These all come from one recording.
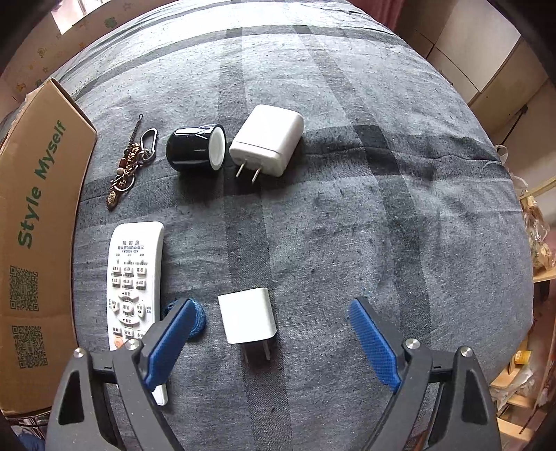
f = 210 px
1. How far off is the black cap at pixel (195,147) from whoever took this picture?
5.2 inches.
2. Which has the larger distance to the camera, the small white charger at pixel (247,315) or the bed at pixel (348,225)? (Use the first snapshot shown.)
The bed.
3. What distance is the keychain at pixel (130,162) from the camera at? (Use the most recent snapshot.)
6.4 inches.
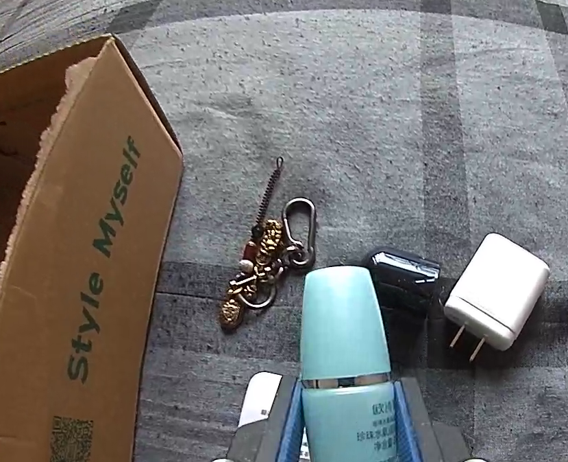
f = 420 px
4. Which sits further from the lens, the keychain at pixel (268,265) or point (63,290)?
The keychain at pixel (268,265).
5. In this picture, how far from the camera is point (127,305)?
8.6 inches.
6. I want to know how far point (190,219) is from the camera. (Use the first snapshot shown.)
5.7 inches.
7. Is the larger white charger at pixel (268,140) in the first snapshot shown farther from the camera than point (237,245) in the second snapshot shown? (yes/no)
No.
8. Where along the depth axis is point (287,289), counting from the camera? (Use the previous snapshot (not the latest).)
5.2 inches.
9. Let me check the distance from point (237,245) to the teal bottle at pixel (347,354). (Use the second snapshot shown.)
6.4 inches.
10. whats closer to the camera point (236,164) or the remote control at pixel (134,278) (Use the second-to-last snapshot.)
The remote control at pixel (134,278).
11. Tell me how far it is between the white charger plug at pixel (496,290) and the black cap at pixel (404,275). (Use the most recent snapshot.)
2.0 inches.
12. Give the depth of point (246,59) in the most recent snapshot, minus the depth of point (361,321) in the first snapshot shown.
9.4 inches.
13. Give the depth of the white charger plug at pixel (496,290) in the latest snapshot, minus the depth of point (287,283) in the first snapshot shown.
2.5 inches.
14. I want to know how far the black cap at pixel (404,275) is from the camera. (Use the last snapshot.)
7.9 inches.
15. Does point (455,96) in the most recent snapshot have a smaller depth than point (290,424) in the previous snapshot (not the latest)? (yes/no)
No.
